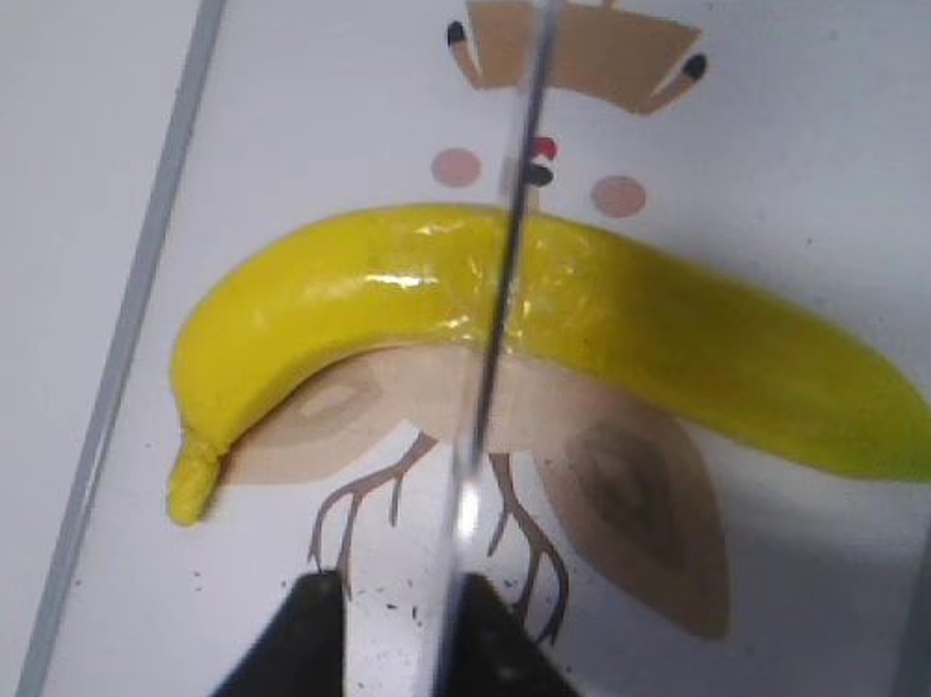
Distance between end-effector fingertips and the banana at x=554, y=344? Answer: Around 0.103 m
